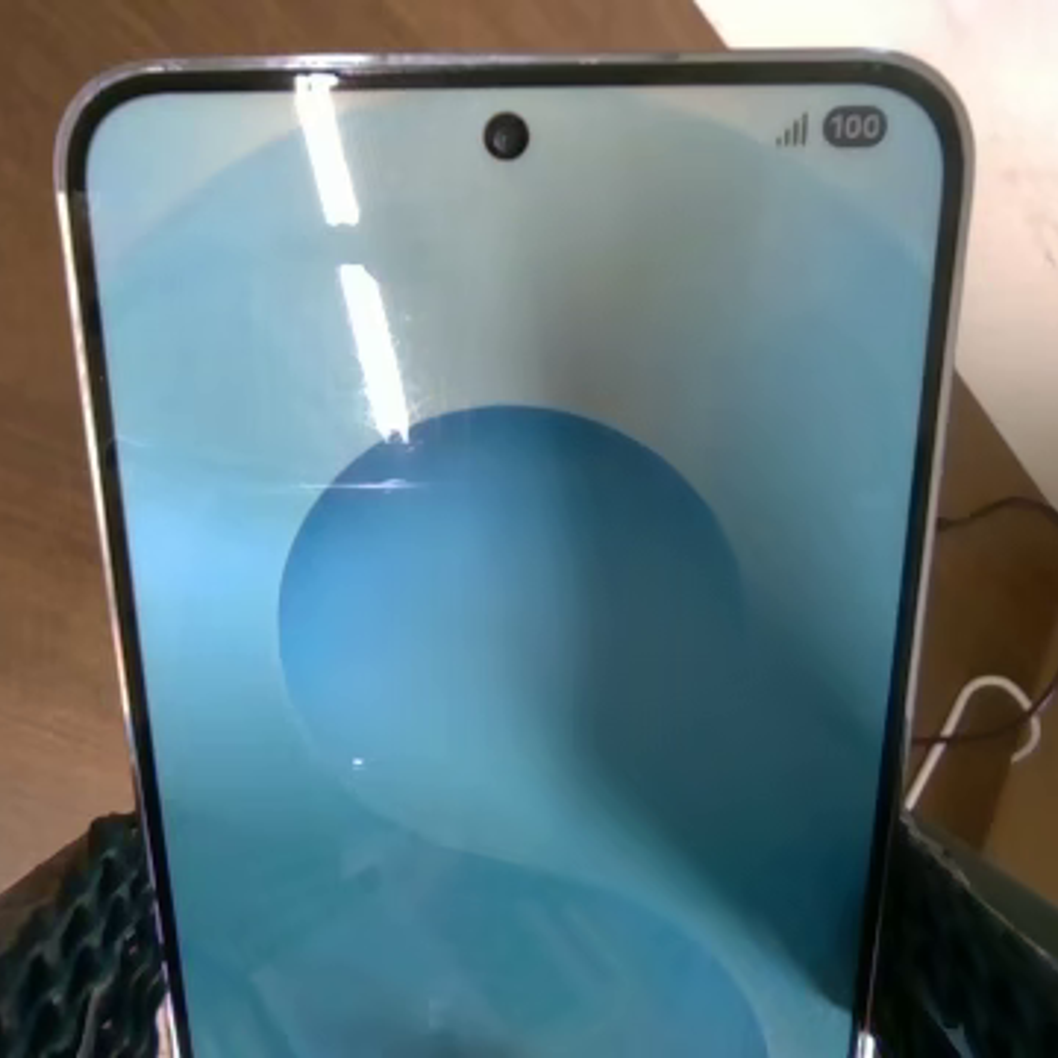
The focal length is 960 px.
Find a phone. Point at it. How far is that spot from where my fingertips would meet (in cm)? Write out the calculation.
Where the fingertips would meet: at (515, 868), depth ≈ 9.5 cm
Phone: at (512, 307), depth ≈ 7.8 cm
Forward = object depth − fingertip depth = 7.8 − 9.5 = -1.7 cm
Right of the fingertips ≈ 0.0 cm
Down from the fingertips ≈ -5.2 cm
Distance = √(forward² + right² + down²) = √((-1.7)² + 0.0² + (-5.2)²) = 5.5 cm
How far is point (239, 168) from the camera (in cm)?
7.6
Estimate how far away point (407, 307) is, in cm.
7.8
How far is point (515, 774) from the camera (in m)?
0.089
